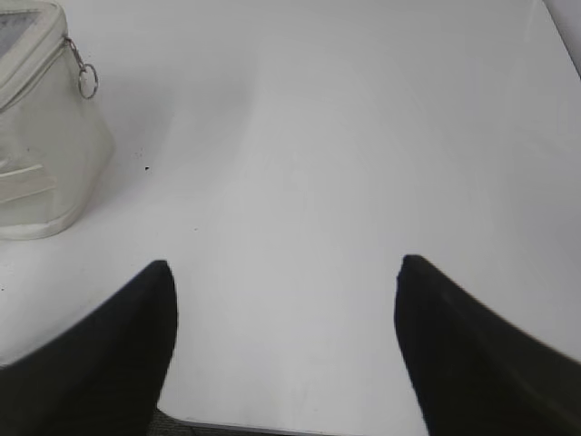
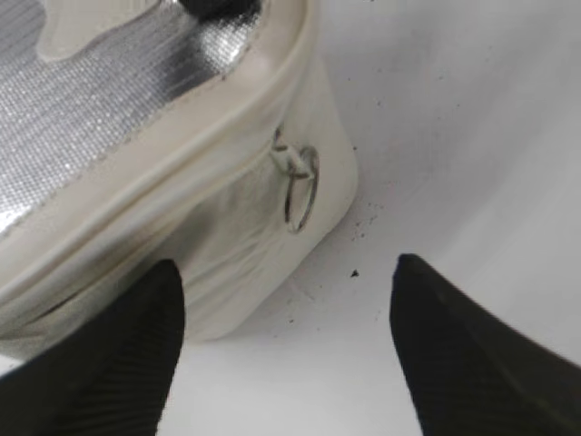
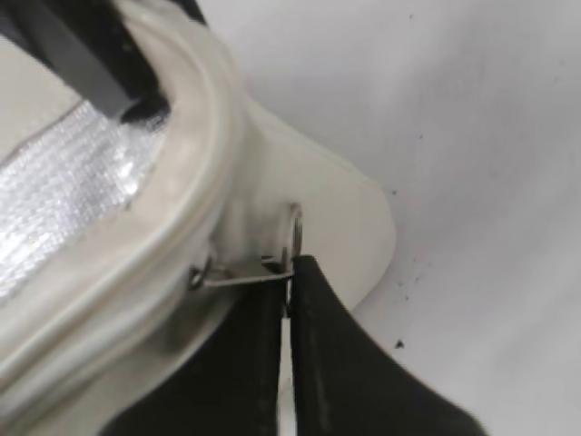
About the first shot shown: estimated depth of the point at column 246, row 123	0.459 metres
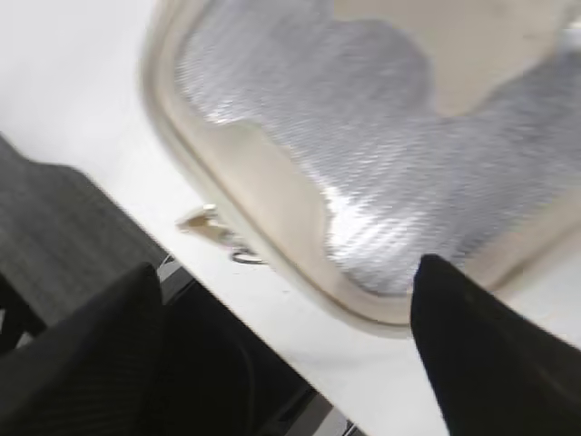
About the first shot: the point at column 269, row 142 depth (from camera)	0.443 metres
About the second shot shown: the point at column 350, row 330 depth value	0.199 metres
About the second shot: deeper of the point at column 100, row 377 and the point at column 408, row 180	the point at column 408, row 180
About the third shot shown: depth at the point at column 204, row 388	0.066 metres
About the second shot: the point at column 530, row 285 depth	0.187 metres
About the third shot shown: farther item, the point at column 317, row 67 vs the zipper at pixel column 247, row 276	the point at column 317, row 67
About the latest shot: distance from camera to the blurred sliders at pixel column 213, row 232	0.308 metres
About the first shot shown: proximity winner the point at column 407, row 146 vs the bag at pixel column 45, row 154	the bag at pixel column 45, row 154
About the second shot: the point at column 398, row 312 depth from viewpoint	0.115 metres
